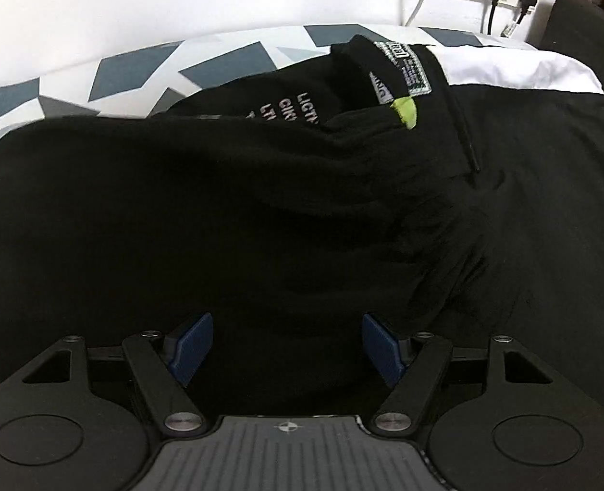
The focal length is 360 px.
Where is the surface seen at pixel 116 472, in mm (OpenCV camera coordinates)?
(-29, 37, 43)

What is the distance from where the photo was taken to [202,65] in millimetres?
336

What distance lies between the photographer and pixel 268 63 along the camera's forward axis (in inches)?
13.30

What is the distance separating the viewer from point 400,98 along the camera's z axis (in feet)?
0.679

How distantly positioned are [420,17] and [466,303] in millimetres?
459

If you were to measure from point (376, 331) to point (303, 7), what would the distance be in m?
0.434

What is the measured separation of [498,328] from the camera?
16.3 centimetres

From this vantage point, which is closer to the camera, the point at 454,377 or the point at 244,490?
the point at 244,490

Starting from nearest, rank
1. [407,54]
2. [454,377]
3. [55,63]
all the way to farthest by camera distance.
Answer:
1. [454,377]
2. [407,54]
3. [55,63]

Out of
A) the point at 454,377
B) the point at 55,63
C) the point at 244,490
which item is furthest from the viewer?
the point at 55,63

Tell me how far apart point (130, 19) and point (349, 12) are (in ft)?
0.955

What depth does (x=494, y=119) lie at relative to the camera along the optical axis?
24.5cm

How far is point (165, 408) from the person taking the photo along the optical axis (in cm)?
6.3

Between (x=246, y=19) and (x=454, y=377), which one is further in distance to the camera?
(x=246, y=19)

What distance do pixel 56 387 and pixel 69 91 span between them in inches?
15.44

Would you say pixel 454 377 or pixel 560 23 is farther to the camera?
pixel 560 23

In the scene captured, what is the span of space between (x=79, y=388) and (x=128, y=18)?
1.479 feet

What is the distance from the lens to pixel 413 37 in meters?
0.411

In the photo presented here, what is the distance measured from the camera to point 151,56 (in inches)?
13.89

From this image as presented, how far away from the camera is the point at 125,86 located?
0.315m

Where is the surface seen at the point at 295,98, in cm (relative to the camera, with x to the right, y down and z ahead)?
(-0.4, -10.2, 23.2)

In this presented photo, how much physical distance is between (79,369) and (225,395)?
0.071 m

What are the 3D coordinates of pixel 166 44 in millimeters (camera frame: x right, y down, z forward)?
(-171, -253, 374)
